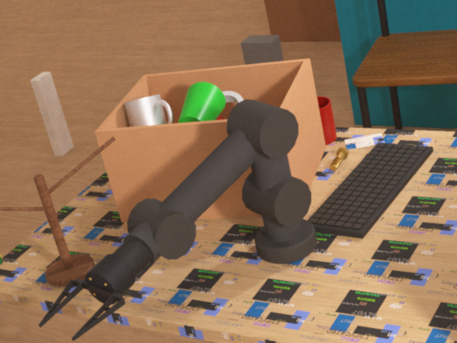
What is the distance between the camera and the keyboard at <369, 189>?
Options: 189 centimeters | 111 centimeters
189 centimeters
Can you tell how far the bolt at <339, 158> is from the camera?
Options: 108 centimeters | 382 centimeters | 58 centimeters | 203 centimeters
203 centimeters
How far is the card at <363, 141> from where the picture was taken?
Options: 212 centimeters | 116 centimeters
212 centimeters
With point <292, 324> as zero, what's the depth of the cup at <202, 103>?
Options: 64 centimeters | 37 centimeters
37 centimeters
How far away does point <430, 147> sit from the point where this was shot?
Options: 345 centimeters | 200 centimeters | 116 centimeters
200 centimeters
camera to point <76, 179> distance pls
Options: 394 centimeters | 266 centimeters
394 centimeters
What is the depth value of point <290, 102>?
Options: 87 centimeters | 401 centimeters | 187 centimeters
187 centimeters
